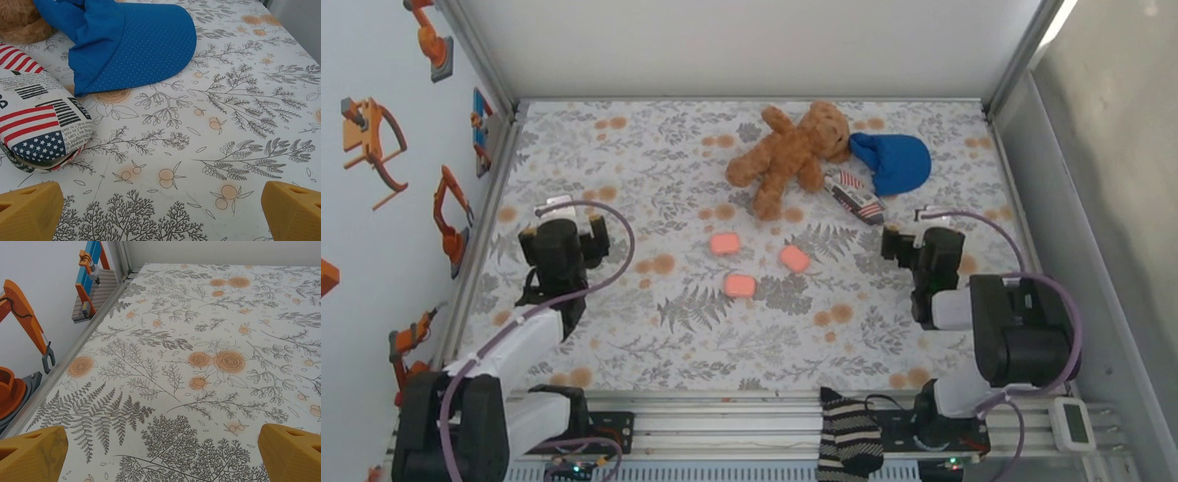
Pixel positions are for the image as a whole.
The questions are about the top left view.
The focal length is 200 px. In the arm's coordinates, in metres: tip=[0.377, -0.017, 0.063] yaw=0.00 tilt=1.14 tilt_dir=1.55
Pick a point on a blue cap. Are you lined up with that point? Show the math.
Blue cap: pixel (130, 42)
Where the gripper would land if lowered straight down: (158, 217)
Error right in the picture ≈ -0.030 m
Error up in the picture ≈ 0.153 m
Picture right, in the arm's axes = (cos(yaw), sin(yaw)) = (cos(0.00), sin(0.00)) = (1.000, 0.000)
Picture up, in the arm's axes = (-sin(yaw), cos(yaw)) = (0.000, 1.000)
Move = error right × picture right + error up × picture up = -0.030 × (1.000, 0.000) + 0.153 × (0.000, 1.000) = (-0.030, 0.153) m
Target = tip + move = (0.377, -0.017) + (-0.030, 0.153) = (0.347, 0.136) m
Distance to move = √((-0.030)² + 0.153²) = 0.156 m
Lined up (within 0.02 m)? 0.156 ≥ 0.02, so no
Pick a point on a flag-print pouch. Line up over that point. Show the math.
Flag-print pouch: pixel (37, 128)
Where the gripper would land if lowered straight down: (158, 217)
Error right in the picture ≈ -0.082 m
Error up in the picture ≈ 0.047 m
Picture right, in the arm's axes = (cos(yaw), sin(yaw)) = (cos(0.00), sin(0.00)) = (1.000, 0.000)
Picture up, in the arm's axes = (-sin(yaw), cos(yaw)) = (0.000, 1.000)
Move = error right × picture right + error up × picture up = -0.082 × (1.000, 0.000) + 0.047 × (0.000, 1.000) = (-0.082, 0.047) m
Target = tip + move = (0.377, -0.017) + (-0.082, 0.047) = (0.295, 0.030) m
Distance to move = √((-0.082)² + 0.047²) = 0.095 m
Already lined up (within 0.02 m)? 0.095 ≥ 0.02, so no
